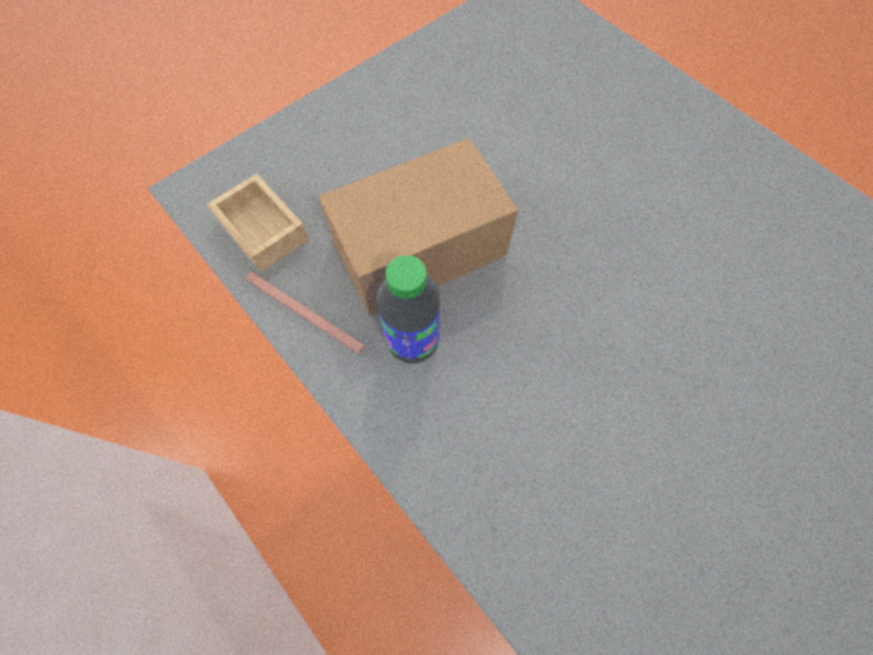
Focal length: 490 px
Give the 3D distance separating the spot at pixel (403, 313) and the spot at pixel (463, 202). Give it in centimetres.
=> 13.5
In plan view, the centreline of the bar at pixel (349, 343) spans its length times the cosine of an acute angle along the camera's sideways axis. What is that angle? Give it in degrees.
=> 34
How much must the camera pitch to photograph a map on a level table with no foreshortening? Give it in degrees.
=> 23
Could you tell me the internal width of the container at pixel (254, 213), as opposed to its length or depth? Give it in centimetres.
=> 4.8
